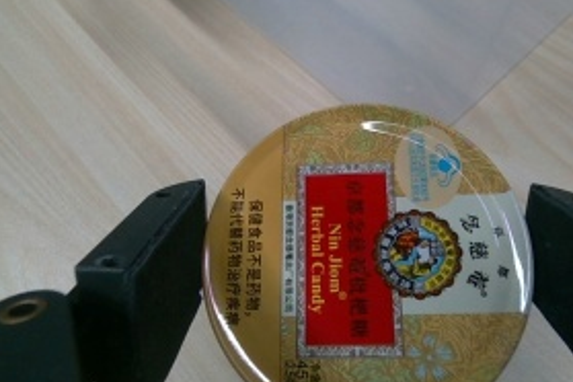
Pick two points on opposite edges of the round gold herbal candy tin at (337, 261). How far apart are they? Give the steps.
Physical size ~ 6.3 cm
Edge pixels: (206, 261), (530, 261)
Apparent size = 530 - 206 = 324 px
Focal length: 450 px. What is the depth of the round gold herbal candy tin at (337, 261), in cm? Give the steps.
Distance = focal length * physical size / apparent size = 450 * 6.3 / 324 = 8.8 cm
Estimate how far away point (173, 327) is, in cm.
8.0
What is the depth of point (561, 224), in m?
0.09
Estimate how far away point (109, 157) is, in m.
0.19
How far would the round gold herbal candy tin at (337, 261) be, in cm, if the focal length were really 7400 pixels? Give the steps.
Distance = focal length * physical size / apparent size = 7400 * 6.3 / 324 = 143.9 cm
